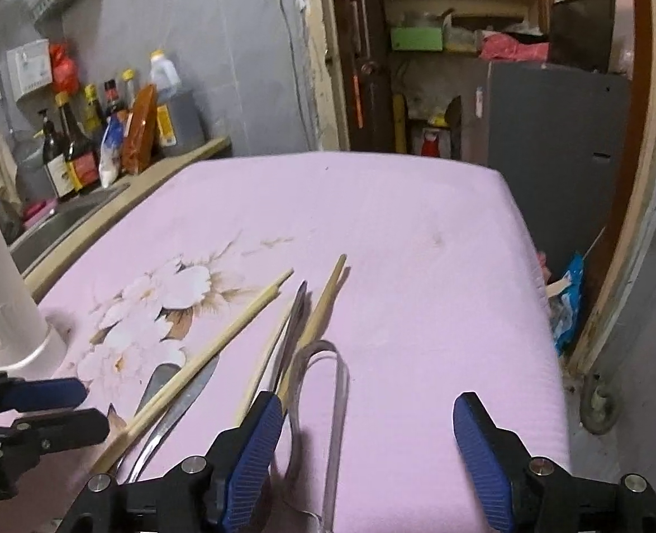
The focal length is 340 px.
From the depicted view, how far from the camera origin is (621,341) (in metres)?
0.670

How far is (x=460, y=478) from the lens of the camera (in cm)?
11.0

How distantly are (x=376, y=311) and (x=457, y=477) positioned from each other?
0.107 metres

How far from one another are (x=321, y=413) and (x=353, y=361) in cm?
3.4

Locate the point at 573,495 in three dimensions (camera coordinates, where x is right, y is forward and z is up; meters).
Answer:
(0.053, 0.048, -0.049)

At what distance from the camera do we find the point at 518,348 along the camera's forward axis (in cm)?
15.3

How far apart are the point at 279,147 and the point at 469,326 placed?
63.9cm

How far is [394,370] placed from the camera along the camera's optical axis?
0.529 ft

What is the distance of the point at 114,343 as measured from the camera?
8.19 inches

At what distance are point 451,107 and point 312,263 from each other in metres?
1.442

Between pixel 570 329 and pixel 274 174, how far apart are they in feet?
3.176

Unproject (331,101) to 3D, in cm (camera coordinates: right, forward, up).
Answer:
(-0.1, 63.6, 33.3)

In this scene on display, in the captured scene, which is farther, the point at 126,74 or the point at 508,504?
the point at 126,74

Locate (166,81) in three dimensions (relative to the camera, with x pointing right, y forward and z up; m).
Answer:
(-0.342, 0.588, 0.395)

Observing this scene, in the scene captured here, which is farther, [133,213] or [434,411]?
[133,213]

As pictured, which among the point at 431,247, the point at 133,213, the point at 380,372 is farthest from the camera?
the point at 133,213

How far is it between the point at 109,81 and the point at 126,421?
2.832ft

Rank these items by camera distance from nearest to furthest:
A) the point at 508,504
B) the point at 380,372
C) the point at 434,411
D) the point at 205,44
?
1. the point at 508,504
2. the point at 434,411
3. the point at 380,372
4. the point at 205,44

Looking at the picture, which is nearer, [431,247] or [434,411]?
[434,411]

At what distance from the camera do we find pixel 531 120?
0.795 meters

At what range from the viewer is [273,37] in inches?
22.33

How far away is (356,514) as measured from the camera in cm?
10.7

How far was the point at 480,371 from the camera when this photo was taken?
149 millimetres
